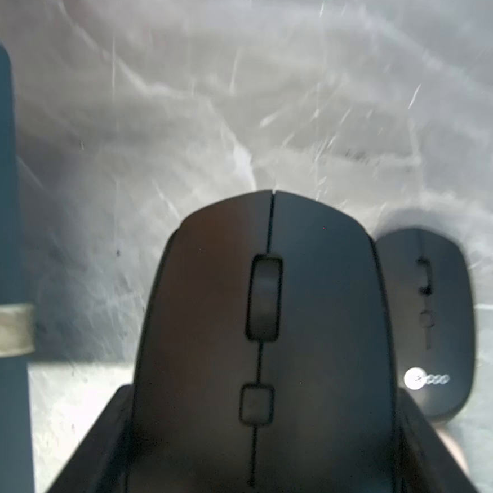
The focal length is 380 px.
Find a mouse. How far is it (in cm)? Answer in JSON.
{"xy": [263, 455], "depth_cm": 7.2}
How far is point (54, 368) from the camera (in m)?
0.210
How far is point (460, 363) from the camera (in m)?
0.189
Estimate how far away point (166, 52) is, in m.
0.218
